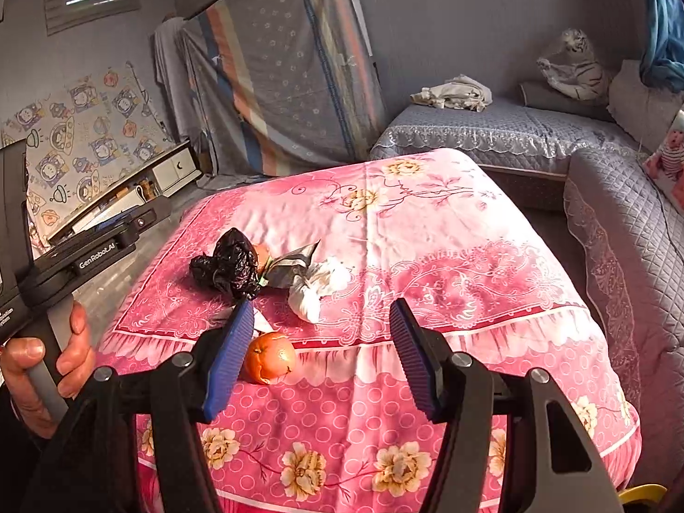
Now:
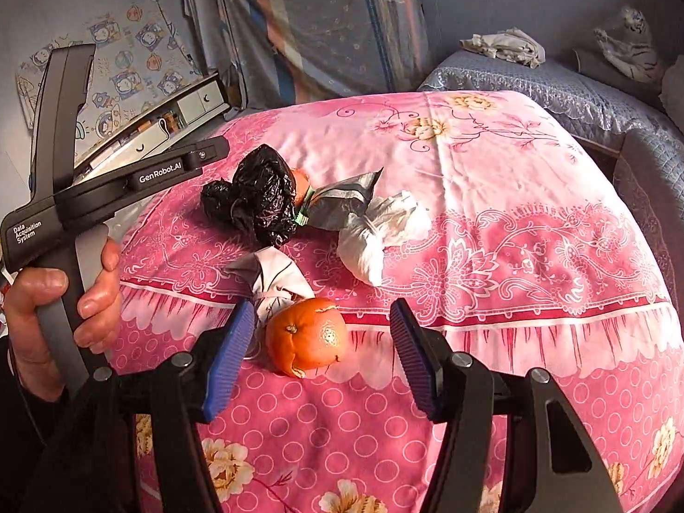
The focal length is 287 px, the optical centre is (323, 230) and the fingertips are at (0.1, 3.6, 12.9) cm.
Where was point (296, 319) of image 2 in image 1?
[260, 344]
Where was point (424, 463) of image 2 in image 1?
[347, 428]
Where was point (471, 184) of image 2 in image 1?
[389, 243]
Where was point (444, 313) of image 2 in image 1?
[360, 336]
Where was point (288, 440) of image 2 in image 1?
[260, 422]
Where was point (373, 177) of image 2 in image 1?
[313, 247]
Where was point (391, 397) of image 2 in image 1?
[324, 390]
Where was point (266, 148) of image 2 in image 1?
[235, 231]
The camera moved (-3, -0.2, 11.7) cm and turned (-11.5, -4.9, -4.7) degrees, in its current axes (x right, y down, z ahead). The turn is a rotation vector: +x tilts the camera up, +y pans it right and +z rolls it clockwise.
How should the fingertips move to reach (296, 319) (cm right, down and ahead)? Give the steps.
In image 1: (260, 344)
Lens distortion: too large to triangulate
Depth: about 18.3 cm
Right of the camera: about -1.8 cm
Down from the camera: about 5.9 cm
Offset = (right, down, depth) - fingertips = (-1.8, 5.9, 18.3) - (0.1, 3.6, 12.9) = (-1.9, 2.3, 5.4) cm
Would the fingertips close on that exact spot? no
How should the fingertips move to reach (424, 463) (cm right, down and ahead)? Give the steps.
In image 1: (347, 428)
Lens distortion: too large to triangulate
Depth: about 11.5 cm
Right of the camera: about 5.8 cm
Down from the camera: about 13.4 cm
Offset = (right, down, depth) - fingertips = (5.8, 13.4, 11.5) - (0.1, 3.6, 12.9) = (5.7, 9.8, -1.4) cm
Would the fingertips close on that exact spot? no
